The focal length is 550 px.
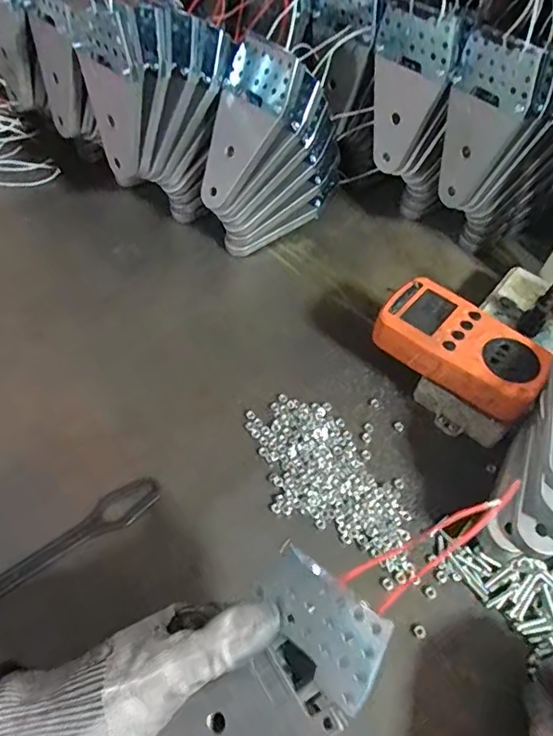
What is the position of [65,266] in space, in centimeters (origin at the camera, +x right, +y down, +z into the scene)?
(-20.5, -9.9, 53.3)

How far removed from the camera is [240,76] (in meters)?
0.452

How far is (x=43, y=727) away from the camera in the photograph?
239 millimetres

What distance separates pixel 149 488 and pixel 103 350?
0.137 m

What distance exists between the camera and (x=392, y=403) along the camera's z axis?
1.486ft

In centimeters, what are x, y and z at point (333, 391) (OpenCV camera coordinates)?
(4.7, 2.0, 45.6)

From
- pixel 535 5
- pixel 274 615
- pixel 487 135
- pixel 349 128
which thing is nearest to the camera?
pixel 274 615

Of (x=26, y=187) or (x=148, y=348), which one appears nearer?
(x=148, y=348)

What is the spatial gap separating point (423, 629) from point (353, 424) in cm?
15.4

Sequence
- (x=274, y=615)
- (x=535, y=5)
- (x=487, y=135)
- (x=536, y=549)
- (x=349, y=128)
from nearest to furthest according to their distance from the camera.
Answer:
(x=274, y=615), (x=536, y=549), (x=535, y=5), (x=487, y=135), (x=349, y=128)

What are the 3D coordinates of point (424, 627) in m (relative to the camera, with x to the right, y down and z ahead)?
(0.096, 0.168, 0.356)

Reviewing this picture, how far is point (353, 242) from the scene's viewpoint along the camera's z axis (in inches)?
22.27

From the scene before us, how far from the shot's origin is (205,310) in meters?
0.494

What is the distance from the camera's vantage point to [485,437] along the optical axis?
42.4cm

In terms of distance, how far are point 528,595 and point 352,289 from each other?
0.969ft

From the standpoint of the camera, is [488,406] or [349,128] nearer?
[488,406]

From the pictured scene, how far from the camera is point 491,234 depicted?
553 mm

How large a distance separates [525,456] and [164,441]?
0.263 m

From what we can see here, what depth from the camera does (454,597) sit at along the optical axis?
36.8cm

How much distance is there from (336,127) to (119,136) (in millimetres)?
198

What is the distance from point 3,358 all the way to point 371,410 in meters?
0.314

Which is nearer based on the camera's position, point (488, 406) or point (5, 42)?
point (488, 406)

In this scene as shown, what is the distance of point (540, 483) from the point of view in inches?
13.32
